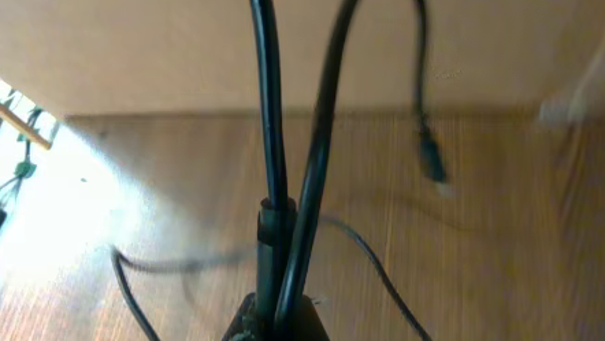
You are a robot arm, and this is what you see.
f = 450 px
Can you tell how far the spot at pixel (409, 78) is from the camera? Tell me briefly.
Estimated at 29 centimeters.
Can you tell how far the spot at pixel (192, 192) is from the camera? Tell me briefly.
Estimated at 33 centimeters.
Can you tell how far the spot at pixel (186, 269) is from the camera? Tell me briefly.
Estimated at 31 centimeters.
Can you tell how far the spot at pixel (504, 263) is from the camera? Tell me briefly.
Estimated at 27 centimeters.
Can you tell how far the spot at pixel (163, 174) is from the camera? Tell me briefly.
Estimated at 35 centimeters.
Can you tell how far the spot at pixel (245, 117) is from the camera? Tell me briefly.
Estimated at 35 centimeters.
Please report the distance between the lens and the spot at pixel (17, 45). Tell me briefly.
It's 32 centimeters away.
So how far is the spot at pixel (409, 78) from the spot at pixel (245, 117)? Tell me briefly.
I'd say 13 centimeters.
